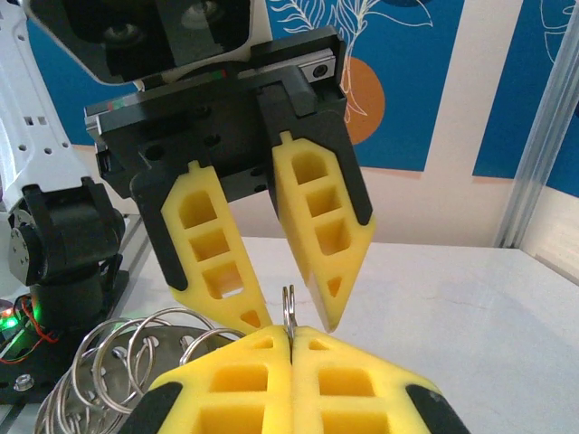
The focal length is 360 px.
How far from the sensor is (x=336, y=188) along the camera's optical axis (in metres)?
0.120

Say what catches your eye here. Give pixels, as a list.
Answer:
- keyring [289,306]

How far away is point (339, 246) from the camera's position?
0.413ft

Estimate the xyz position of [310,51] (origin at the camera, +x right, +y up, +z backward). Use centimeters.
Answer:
(0.9, 6.2, -13.3)

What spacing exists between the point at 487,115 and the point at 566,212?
236mm

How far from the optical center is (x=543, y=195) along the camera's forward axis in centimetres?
71.6

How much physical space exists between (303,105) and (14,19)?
354 millimetres

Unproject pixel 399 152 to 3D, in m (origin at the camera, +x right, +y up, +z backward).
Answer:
(0.215, 0.125, -0.685)

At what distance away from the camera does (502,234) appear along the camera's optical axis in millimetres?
776

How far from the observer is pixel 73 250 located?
0.310 meters

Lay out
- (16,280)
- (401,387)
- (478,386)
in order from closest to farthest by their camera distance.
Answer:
1. (401,387)
2. (478,386)
3. (16,280)

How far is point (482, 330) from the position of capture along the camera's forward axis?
448 millimetres

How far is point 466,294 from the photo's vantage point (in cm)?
52.8

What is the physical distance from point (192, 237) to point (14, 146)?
28.2 centimetres

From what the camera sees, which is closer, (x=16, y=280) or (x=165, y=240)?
(x=165, y=240)

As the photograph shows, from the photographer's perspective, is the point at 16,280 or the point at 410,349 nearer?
the point at 410,349

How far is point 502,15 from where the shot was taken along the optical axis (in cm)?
61.3

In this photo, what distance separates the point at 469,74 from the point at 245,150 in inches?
25.68
